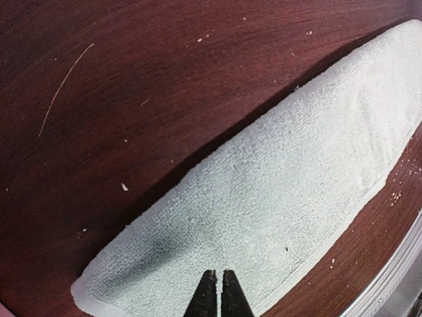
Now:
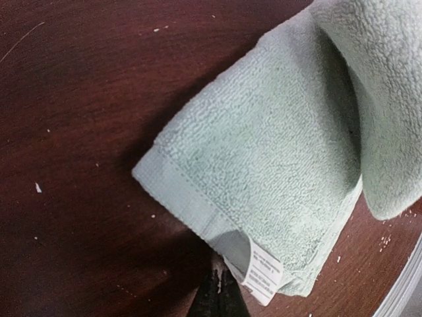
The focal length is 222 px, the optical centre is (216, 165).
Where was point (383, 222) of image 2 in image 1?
[394, 180]
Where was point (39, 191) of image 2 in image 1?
[126, 189]
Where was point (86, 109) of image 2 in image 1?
[155, 119]
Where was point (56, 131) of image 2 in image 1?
[133, 140]
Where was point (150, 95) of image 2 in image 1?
[205, 99]
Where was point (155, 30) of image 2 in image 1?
[199, 40]
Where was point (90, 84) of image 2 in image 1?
[154, 97]
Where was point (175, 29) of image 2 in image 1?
[215, 37]
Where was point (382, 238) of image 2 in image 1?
[393, 194]
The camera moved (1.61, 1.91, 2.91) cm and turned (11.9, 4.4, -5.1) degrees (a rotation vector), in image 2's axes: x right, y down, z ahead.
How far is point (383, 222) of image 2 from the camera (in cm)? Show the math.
Same point in image 1: (394, 180)
Lens distortion: too large to triangulate
Depth ≈ 18.0 cm
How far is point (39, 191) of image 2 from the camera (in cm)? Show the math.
Same point in image 1: (126, 189)
Lens distortion: too large to triangulate
Depth ≈ 7.1 cm
